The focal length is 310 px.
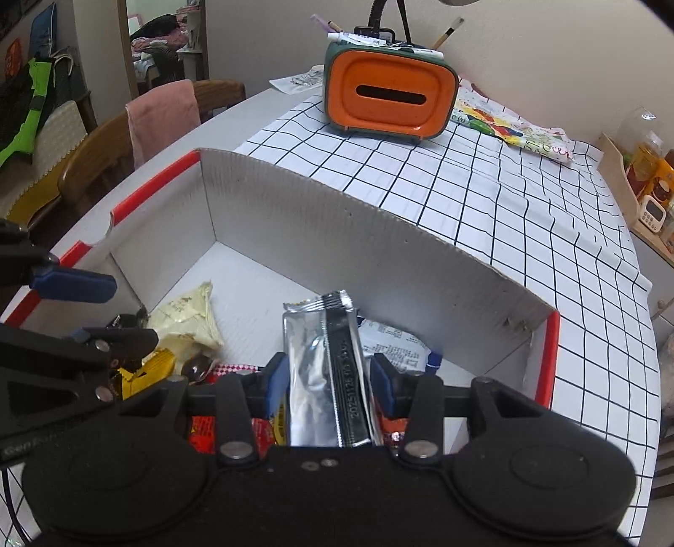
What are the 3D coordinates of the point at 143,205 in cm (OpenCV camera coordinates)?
(-13.2, -5.7, 18.7)

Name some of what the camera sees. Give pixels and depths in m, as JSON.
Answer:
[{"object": "counter", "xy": [505, 202], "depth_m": 0.388}]

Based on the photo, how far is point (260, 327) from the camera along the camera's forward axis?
0.249 metres

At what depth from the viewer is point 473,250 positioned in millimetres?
329

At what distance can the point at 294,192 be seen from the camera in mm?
205

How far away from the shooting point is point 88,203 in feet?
1.389

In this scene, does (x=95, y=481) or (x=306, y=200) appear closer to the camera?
(x=95, y=481)

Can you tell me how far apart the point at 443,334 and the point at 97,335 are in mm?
218

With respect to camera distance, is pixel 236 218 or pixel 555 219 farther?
pixel 555 219

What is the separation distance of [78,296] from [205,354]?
0.331 ft

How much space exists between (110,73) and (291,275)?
78.72 inches

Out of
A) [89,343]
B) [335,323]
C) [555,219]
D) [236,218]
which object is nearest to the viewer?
[89,343]

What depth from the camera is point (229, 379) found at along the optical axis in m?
0.089

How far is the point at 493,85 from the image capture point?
61.6cm

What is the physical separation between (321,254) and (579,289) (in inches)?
13.26

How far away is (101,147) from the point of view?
410 millimetres

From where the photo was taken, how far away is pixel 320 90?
1.854 ft

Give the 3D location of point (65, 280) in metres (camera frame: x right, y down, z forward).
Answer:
(-0.135, -0.003, 0.117)
